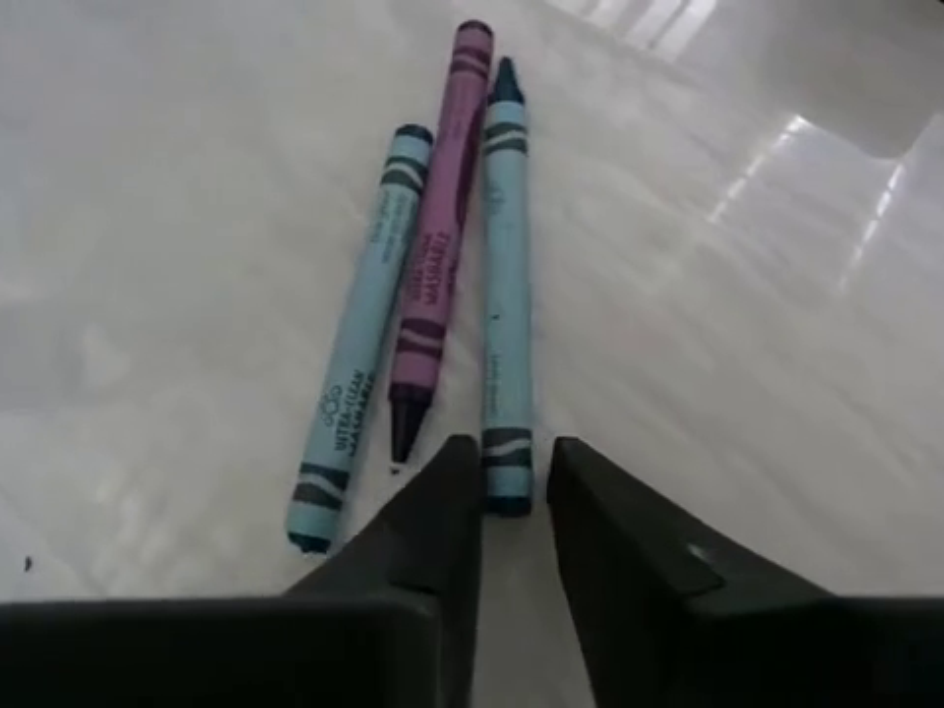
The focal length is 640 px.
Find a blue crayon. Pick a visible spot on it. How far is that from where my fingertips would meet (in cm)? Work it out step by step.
Where the fingertips would meet: pixel (517, 470), depth: about 11.0 cm
Blue crayon: pixel (327, 465), depth: about 10.7 cm
Ahead = object depth - fingertip depth = 10.7 - 11.0 = -0.3 cm
Right of the fingertips: about -3.2 cm
Down from the fingertips: about -0.1 cm
Total distance = sqrt(ahead^2 + right^2 + down^2) = sqrt((-0.3)^2 + (-3.2)^2 + (-0.1)^2) = 3.2 cm
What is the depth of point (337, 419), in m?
0.110
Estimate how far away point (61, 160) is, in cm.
13.8
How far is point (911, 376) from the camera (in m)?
0.110
